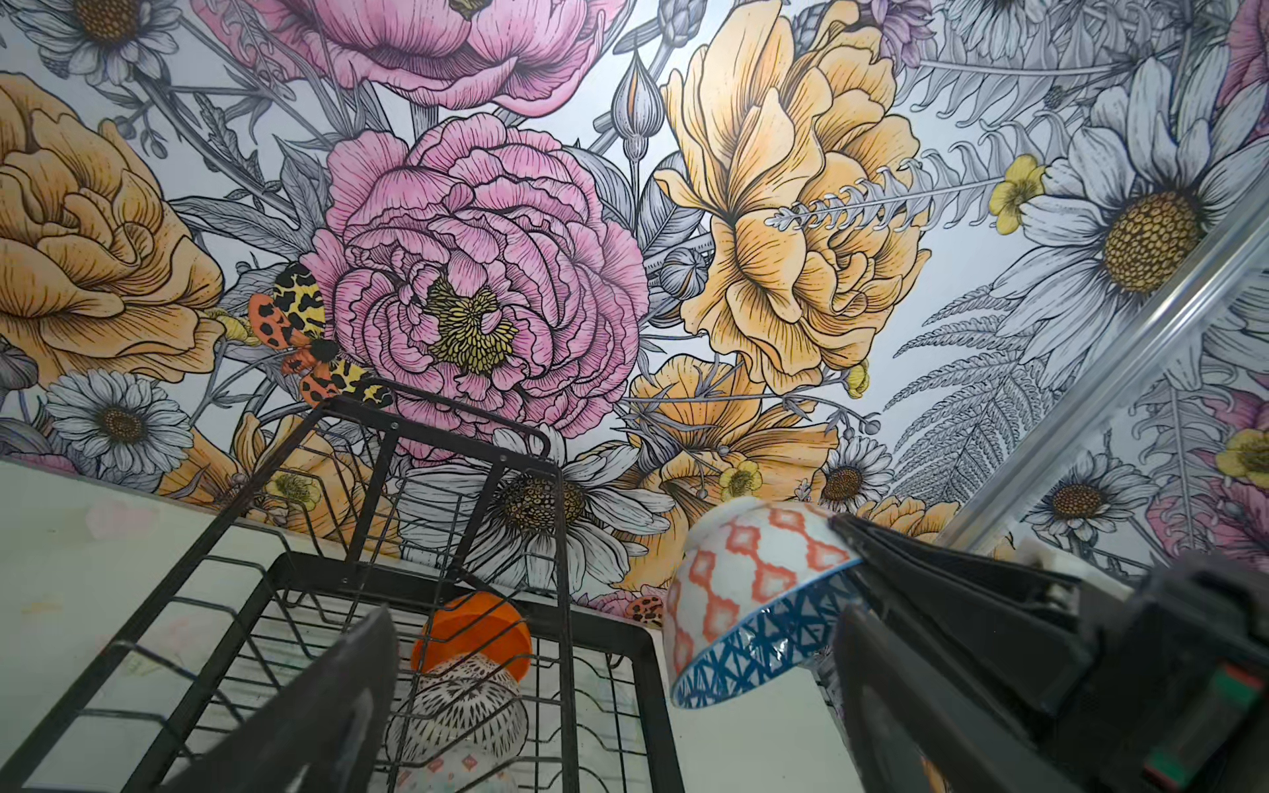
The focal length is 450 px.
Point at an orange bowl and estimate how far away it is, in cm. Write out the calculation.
Location: (478, 623)
Edges: (430, 629), (530, 639)
Size in the image = sqrt((530 - 430)**2 + (639 - 629)**2) = 100 px
True size ~ 9.3 cm
Depth = focal length * true size / size in the image = 450 * 9.3 / 100 = 41.9 cm
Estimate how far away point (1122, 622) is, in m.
0.109
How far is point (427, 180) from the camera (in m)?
0.408
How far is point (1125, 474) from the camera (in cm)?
51.8
